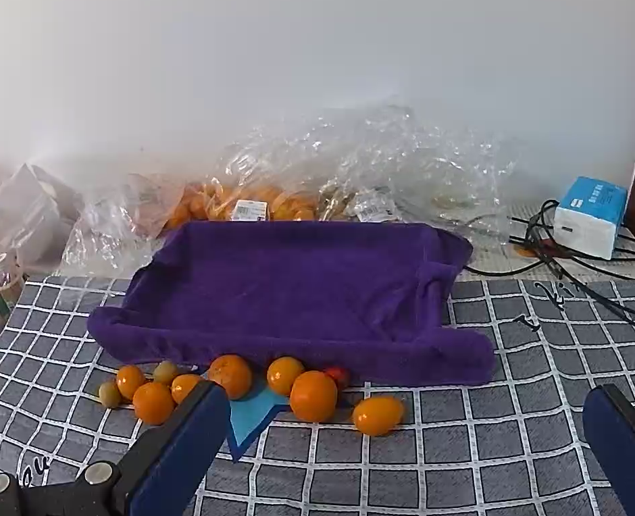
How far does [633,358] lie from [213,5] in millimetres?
723

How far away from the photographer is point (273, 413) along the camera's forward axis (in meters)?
0.34

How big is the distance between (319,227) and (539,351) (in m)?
0.30

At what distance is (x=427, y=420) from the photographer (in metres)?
0.32

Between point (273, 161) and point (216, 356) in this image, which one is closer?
point (216, 356)

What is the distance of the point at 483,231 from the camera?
1.716ft

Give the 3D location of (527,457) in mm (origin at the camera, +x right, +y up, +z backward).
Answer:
(154, -156, -264)

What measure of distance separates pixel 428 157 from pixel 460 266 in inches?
6.28

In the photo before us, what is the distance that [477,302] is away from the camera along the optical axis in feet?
1.38

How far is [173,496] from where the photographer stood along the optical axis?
0.259 ft

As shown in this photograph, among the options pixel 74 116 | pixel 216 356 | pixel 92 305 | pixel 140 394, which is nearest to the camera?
pixel 140 394

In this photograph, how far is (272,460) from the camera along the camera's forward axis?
303mm

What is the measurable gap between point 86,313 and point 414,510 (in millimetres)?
439

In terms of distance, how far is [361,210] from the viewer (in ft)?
1.78

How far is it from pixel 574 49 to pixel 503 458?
22.38 inches

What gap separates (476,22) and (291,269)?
429 mm

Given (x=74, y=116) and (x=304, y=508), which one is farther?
(x=74, y=116)

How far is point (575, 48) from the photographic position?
0.48 meters

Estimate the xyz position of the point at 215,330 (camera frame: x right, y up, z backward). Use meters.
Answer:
(-0.109, -0.075, -0.427)

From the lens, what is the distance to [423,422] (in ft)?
1.03

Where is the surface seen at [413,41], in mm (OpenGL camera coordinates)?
(124, 312, -529)

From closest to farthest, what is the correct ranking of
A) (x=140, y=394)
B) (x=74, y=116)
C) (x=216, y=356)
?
(x=140, y=394)
(x=216, y=356)
(x=74, y=116)

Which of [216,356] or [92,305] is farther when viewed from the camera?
[92,305]
